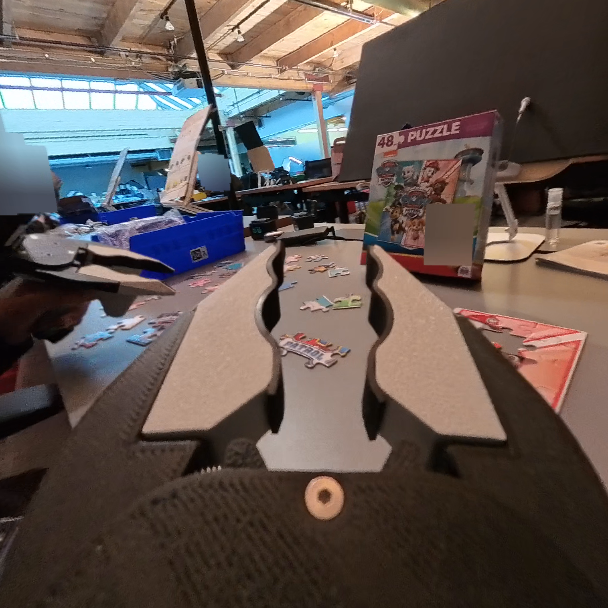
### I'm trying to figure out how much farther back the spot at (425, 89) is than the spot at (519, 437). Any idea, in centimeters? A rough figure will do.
~43 centimeters

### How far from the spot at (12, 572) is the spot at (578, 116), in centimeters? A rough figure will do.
~54 centimeters

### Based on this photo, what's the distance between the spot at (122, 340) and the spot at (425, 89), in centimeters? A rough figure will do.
~59 centimeters

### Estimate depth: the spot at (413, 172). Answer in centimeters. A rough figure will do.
~44 centimeters

